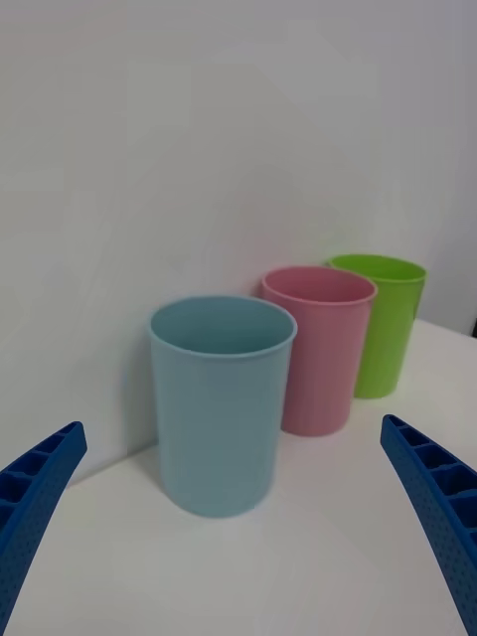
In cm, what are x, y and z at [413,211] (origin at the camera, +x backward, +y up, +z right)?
(-87.1, 24.4, 39.7)

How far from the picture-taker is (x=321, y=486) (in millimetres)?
503

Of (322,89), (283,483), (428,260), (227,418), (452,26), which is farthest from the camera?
(428,260)

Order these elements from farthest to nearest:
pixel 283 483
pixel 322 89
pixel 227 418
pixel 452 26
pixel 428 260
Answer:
1. pixel 428 260
2. pixel 452 26
3. pixel 322 89
4. pixel 283 483
5. pixel 227 418

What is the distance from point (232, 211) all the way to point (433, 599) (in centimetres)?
48.9

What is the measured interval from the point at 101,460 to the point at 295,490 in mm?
257

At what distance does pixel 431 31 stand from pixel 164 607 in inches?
37.68

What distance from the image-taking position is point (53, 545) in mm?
418

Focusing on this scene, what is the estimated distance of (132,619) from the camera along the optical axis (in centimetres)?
35.6

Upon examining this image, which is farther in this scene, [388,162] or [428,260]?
[428,260]

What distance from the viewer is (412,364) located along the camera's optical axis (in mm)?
803

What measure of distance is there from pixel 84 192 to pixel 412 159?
0.682 meters

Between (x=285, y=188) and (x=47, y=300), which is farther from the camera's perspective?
(x=285, y=188)

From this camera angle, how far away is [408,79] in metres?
0.696

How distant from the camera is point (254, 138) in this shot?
0.514 m

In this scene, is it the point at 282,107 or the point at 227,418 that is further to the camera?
the point at 282,107

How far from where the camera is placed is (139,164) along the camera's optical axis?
42.3cm

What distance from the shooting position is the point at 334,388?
22.23 inches

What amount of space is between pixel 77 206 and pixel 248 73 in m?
0.272

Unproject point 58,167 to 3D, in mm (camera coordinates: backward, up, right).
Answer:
(-371, 146, -171)

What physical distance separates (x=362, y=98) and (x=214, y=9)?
0.308 m

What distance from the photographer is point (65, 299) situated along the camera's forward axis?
41.6 cm

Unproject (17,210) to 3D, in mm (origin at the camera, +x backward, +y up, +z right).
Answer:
(-360, 102, -204)
